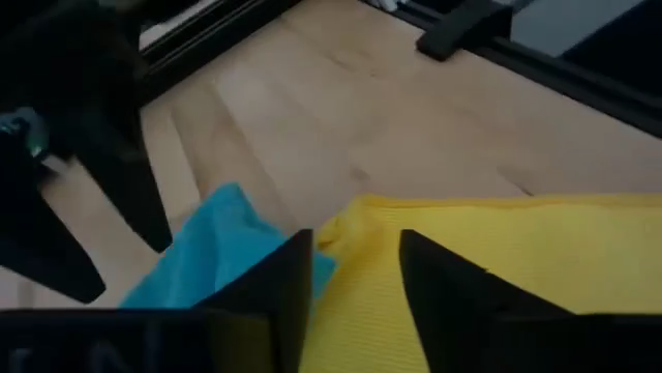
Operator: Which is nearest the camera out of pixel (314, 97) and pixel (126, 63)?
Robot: Pixel (126, 63).
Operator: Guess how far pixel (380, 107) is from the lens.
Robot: 21.5 cm.
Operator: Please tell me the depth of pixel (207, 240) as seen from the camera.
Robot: 17.2 cm.
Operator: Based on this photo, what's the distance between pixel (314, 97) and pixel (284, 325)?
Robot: 20.2 cm.
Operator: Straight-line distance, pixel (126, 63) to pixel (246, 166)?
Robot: 10.7 cm.
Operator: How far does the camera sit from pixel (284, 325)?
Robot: 6.5 cm.
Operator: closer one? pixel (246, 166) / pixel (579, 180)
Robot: Pixel (579, 180).
